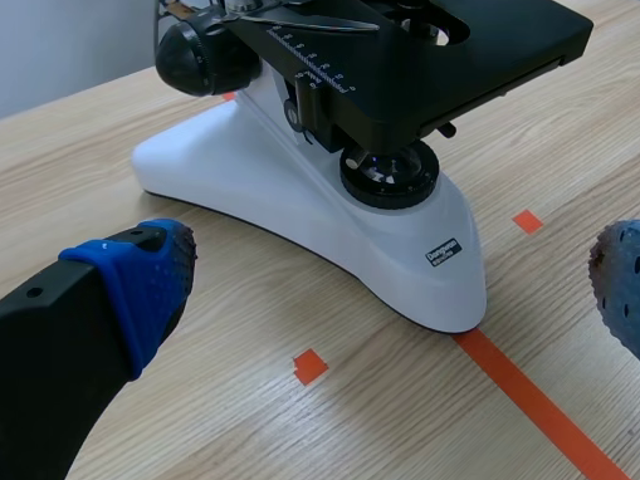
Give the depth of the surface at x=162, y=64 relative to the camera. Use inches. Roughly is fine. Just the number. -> 12
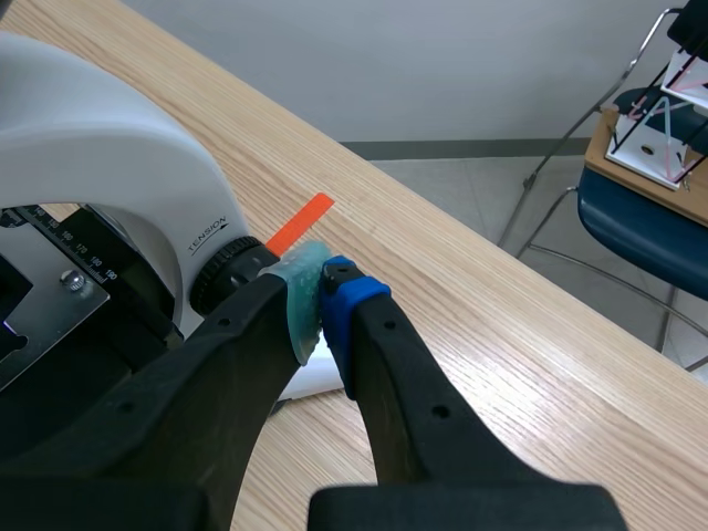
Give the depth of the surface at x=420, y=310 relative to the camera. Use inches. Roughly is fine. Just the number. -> 16
